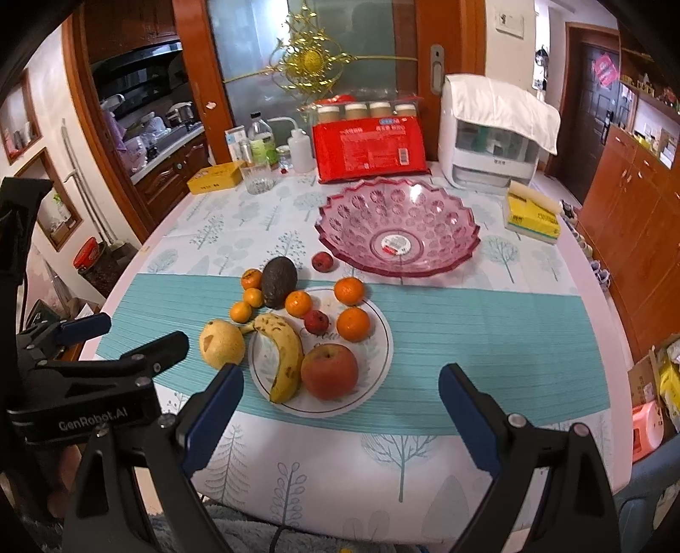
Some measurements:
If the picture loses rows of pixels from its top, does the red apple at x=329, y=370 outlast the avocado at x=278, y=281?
yes
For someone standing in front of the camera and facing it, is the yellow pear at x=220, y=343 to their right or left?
right
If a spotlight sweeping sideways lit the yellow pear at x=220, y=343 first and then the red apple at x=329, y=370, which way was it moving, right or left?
right
